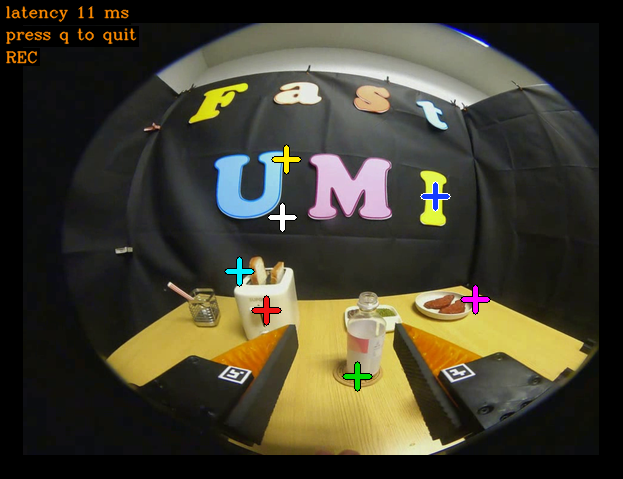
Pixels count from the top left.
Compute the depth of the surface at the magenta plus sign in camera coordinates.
The camera is 0.511 metres from the surface at the magenta plus sign.
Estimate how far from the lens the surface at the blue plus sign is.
Estimated at 0.779 metres.
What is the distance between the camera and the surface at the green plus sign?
0.246 metres from the camera.
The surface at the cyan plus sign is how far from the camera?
Approximately 0.720 metres.
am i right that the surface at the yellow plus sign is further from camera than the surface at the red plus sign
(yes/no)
yes
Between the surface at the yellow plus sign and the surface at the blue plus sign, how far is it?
Best guess: 0.696 metres.
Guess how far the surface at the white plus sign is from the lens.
Around 0.721 metres.
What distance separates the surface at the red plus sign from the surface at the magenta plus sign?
0.722 metres or so.
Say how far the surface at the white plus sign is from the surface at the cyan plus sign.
roughly 0.288 metres
